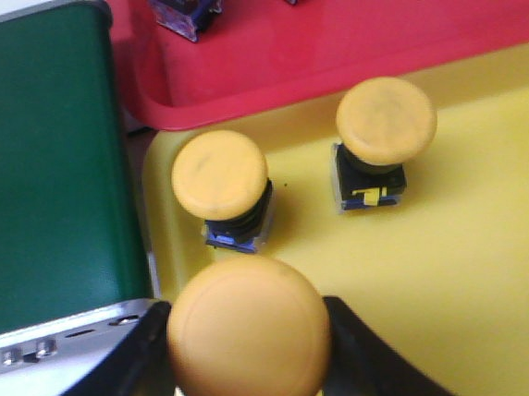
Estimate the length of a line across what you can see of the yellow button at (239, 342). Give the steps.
Actual span: about 3.4 cm
Edge pixels: (168, 342), (329, 342)
Span in the image = 329 - 168 = 161 px
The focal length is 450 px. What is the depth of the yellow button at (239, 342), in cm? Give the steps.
Depth = focal length * actual span / span in the image = 450 * 3.4 / 161 = 9.5 cm
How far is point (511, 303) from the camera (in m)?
0.220
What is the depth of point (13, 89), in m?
0.208
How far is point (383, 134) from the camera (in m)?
0.175
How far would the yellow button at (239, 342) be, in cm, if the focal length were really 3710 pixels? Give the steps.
Depth = focal length * actual span / span in the image = 3710 * 3.4 / 161 = 78.3 cm
